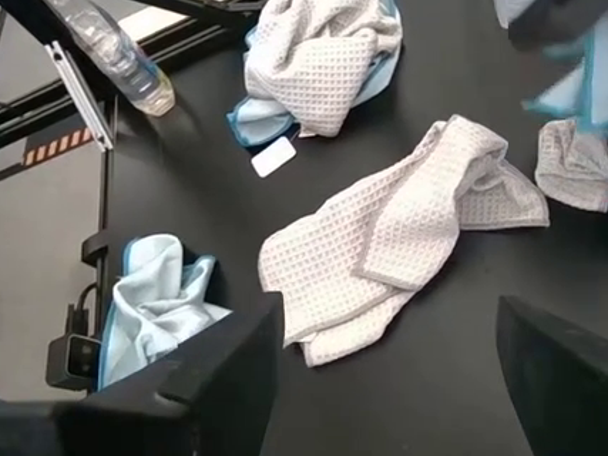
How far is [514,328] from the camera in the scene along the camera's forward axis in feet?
0.298

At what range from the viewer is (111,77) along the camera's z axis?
24.42 inches

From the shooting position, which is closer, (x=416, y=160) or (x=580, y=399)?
(x=580, y=399)

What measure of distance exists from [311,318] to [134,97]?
0.413m

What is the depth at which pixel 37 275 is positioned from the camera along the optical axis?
1.904 meters

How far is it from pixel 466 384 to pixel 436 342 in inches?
1.61

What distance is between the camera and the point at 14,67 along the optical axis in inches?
107.17

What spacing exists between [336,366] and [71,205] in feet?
6.281

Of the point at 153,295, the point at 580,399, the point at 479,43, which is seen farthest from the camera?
the point at 479,43

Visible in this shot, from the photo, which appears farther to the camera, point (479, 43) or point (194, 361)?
point (479, 43)

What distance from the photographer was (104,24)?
0.577 meters

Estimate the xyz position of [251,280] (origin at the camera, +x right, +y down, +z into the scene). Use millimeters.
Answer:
(-53, 54, 482)

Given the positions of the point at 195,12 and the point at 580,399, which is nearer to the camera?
the point at 580,399

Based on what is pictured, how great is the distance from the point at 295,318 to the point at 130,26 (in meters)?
0.621

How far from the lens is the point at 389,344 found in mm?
396

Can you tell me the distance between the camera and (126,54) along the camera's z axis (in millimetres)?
600

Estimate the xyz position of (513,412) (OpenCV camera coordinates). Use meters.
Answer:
(0.160, 0.141, 0.335)

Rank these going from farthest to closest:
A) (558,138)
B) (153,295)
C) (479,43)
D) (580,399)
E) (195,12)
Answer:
(195,12)
(479,43)
(153,295)
(558,138)
(580,399)

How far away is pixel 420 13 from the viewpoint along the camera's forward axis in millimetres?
572

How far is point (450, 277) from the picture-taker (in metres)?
0.402

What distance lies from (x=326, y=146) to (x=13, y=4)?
1.412 ft

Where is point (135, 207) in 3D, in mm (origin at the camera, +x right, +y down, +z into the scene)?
(-209, -26, 599)

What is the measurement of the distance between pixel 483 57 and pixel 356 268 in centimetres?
28.9
